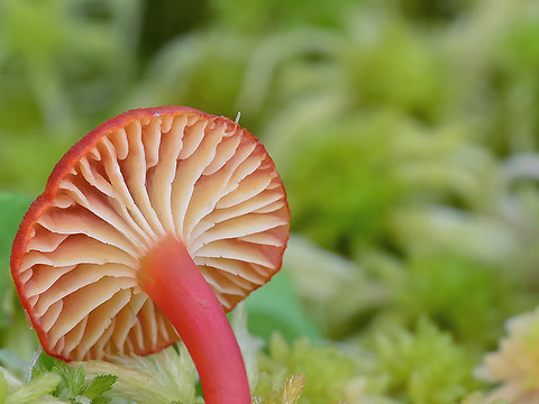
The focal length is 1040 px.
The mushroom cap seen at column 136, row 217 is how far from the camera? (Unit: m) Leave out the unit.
0.08
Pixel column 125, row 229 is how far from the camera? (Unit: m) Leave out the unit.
0.08
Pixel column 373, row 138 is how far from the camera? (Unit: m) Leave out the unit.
0.14
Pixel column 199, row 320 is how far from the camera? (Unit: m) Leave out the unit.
0.08
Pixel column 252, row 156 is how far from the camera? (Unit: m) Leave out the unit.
0.08
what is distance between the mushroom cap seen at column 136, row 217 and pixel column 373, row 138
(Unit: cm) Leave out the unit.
6
